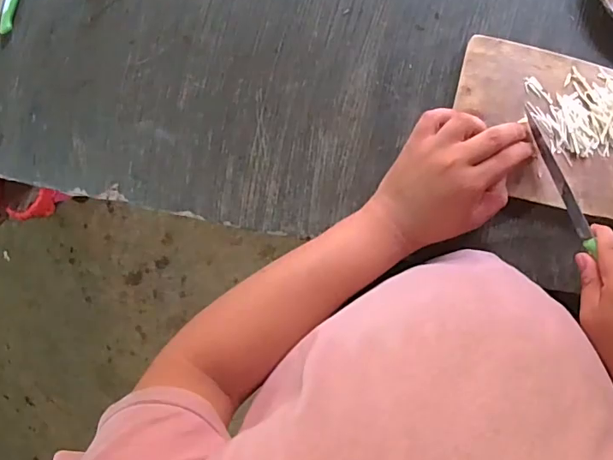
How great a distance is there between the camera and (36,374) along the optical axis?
80.43 inches

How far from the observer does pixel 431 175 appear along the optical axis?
1.552 feet

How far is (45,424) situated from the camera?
194.8 cm

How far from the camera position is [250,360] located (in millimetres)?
447

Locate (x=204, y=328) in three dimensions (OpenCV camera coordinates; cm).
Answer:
(-9.0, 8.0, 44.4)

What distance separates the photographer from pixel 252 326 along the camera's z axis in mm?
449

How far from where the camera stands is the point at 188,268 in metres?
1.733

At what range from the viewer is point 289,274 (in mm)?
475

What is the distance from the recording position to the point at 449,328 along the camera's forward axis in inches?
13.96

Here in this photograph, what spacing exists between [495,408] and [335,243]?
24.1cm

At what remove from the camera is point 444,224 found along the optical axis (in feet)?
1.599

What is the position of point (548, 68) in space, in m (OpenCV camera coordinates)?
(0.240, -0.176, 0.491)

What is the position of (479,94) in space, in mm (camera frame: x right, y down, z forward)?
(168, -141, 503)
